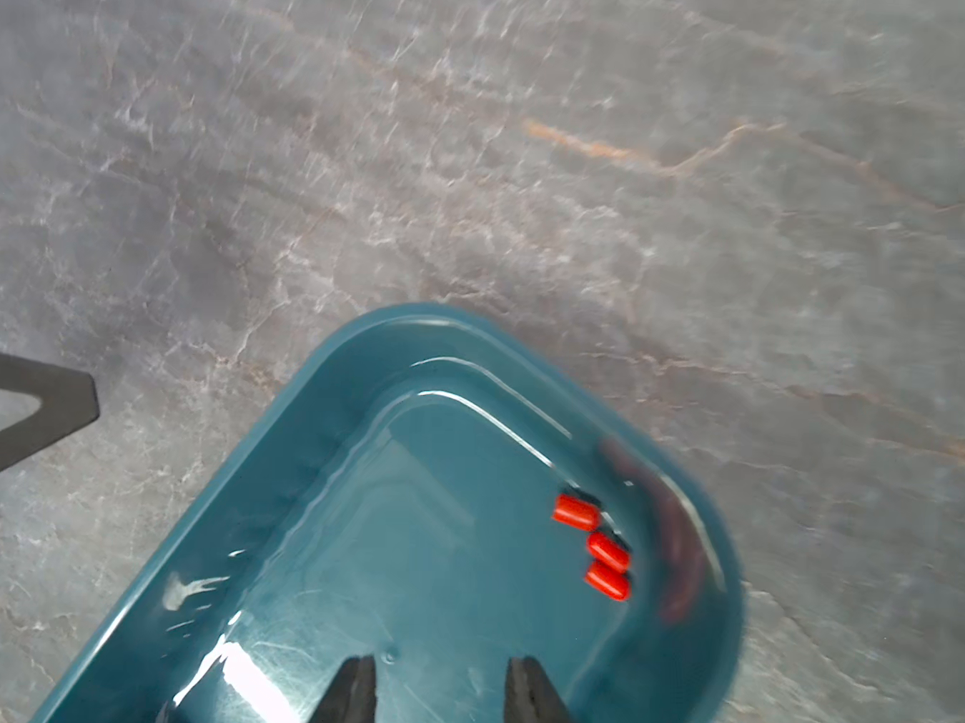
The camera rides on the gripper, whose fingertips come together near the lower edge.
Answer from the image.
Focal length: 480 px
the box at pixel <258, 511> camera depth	19.6 centimeters
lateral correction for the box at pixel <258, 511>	left
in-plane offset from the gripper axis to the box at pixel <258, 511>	7.3 centimeters to the left / 3.2 centimeters down
